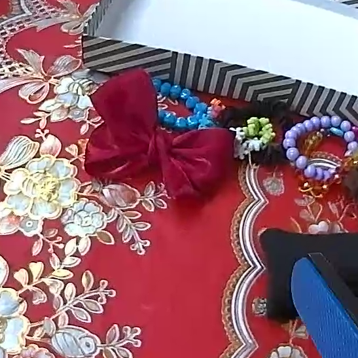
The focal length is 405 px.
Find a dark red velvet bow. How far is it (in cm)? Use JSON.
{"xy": [159, 145], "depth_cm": 27.5}
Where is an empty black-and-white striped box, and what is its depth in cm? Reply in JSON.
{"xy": [254, 90], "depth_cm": 31.8}
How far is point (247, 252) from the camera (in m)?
0.248
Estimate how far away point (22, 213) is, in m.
0.261
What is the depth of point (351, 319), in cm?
7.7
